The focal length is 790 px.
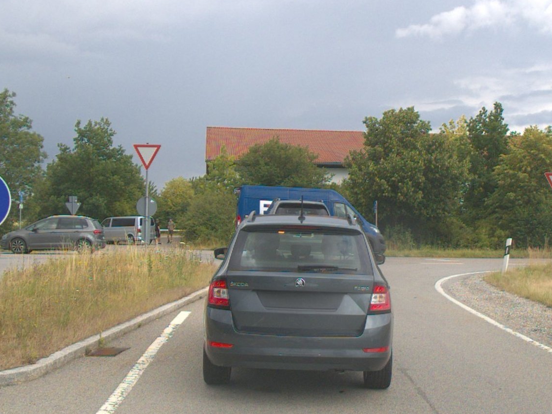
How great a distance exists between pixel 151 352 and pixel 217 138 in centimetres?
6236

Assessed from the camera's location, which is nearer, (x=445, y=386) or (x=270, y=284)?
(x=270, y=284)

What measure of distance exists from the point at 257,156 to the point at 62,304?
43081 mm

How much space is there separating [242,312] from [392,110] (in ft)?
140

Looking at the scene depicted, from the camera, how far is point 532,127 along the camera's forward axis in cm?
4935

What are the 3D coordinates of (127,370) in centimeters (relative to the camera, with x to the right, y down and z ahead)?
(-138, 145, 738)

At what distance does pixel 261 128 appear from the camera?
2967 inches

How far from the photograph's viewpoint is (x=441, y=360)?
326 inches

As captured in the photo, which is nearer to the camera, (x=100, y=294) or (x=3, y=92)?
(x=100, y=294)

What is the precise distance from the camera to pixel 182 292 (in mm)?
12655

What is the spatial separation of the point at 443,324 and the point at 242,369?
19.2 ft

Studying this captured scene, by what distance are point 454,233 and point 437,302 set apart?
36616 millimetres

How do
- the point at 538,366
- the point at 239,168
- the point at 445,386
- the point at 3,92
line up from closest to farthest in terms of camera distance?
the point at 445,386 → the point at 538,366 → the point at 3,92 → the point at 239,168

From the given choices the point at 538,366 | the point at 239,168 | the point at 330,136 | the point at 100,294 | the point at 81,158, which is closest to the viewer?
the point at 538,366

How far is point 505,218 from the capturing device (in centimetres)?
4757

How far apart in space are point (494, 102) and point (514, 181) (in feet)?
31.6

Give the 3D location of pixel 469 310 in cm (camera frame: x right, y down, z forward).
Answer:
(322, 163, 1299)

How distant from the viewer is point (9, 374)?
22.2 feet

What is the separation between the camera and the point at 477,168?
176 feet

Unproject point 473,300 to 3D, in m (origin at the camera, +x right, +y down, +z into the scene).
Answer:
(3.82, 1.73, 15.13)

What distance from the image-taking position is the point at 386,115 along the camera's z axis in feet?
153

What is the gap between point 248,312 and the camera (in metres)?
6.18

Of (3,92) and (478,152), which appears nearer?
(3,92)
